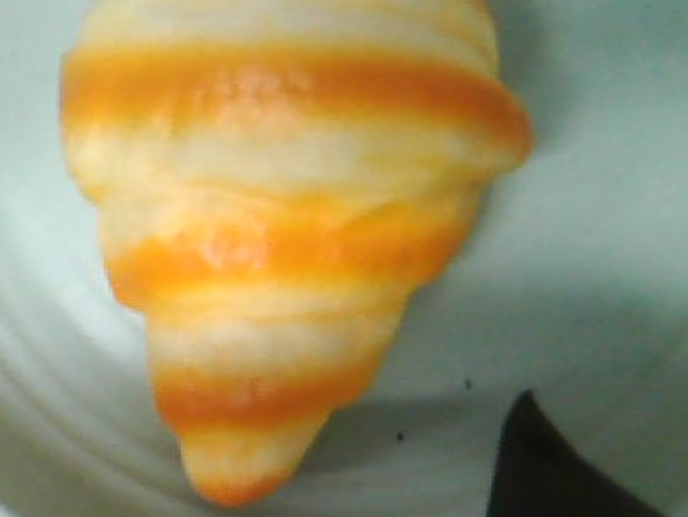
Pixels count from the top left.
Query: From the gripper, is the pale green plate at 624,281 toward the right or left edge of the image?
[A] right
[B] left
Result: [A]
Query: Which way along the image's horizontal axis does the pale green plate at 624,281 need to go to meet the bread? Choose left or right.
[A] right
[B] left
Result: [B]
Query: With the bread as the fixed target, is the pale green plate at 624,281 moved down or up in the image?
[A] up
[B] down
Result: [A]
